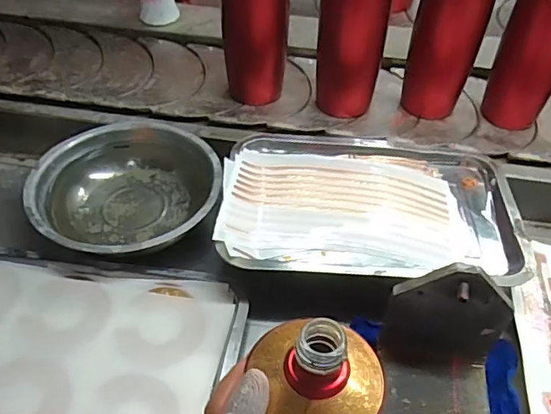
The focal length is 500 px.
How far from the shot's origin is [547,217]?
2.084 feet

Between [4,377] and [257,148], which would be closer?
[4,377]

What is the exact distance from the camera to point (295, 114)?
2.273ft

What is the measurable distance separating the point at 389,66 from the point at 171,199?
39.8 cm

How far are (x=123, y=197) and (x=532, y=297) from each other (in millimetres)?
455

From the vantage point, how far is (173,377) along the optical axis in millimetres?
425

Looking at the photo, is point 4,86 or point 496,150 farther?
point 4,86

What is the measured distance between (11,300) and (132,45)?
1.493 feet

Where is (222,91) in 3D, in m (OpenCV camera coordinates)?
(-0.072, -0.154, 0.726)

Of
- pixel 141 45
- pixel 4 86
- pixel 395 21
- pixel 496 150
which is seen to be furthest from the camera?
pixel 395 21

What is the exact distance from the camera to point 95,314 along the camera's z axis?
477mm

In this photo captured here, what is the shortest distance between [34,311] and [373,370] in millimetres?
357

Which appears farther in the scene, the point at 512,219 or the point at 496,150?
the point at 496,150

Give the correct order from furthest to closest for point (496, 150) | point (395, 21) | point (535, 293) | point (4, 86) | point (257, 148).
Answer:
point (395, 21) → point (4, 86) → point (496, 150) → point (257, 148) → point (535, 293)

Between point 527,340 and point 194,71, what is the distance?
56.8cm

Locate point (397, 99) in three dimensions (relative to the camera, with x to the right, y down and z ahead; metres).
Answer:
(0.168, -0.143, 0.713)

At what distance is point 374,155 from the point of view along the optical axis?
596 mm

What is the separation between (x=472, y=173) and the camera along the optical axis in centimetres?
57.1

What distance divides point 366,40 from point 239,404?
1.664 ft

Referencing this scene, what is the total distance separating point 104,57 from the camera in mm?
781

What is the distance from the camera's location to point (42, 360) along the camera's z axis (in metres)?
0.442

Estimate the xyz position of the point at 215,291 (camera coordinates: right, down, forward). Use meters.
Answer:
(-0.059, 0.085, 0.487)

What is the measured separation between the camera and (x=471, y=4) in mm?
602
